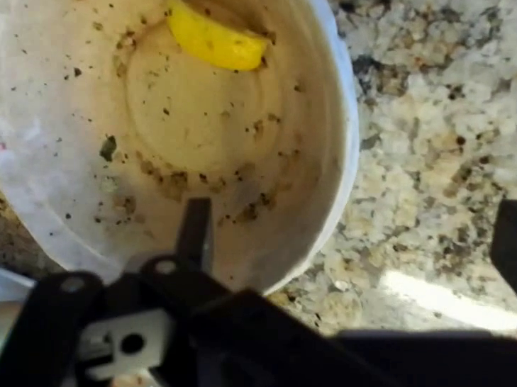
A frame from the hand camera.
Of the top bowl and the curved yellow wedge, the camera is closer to the curved yellow wedge.
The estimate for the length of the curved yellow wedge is two inches.
